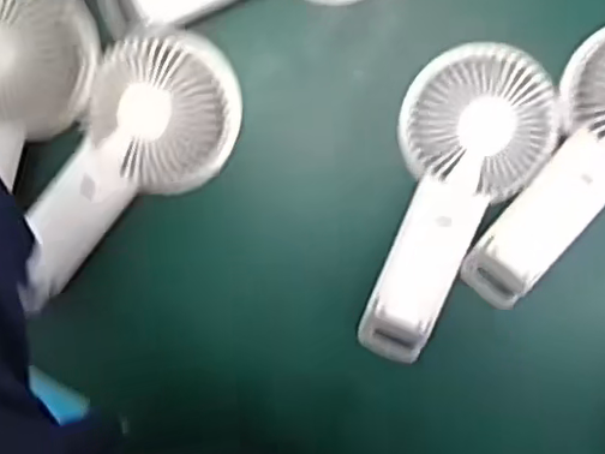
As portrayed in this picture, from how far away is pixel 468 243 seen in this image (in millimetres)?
428

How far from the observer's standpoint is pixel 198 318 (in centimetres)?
44.4

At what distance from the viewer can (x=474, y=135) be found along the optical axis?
406 millimetres

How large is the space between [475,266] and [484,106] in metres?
0.092

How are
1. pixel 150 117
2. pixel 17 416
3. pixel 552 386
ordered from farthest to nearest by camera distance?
pixel 552 386
pixel 150 117
pixel 17 416

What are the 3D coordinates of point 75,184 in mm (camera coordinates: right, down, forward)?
(-130, -24, 436)

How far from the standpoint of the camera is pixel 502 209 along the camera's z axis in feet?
1.387

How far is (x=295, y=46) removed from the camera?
0.447m

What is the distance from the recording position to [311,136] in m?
0.462

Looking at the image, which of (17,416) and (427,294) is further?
(427,294)

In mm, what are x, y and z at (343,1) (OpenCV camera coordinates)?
(24, -131, 437)

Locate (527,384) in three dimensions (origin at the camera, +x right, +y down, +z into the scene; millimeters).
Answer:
(142, 100, 470)

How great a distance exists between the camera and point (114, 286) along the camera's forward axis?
43.9 cm

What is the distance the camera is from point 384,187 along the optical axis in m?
0.474

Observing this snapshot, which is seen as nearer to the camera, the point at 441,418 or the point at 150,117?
the point at 150,117

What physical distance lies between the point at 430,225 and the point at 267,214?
101mm

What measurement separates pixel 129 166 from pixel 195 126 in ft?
0.142

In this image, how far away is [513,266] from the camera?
1.384ft

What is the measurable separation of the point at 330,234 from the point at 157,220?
10.6cm

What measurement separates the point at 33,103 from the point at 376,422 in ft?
0.932

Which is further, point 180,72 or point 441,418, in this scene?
point 441,418

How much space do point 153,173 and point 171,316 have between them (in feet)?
0.269

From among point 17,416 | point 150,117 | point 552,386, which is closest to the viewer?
point 17,416
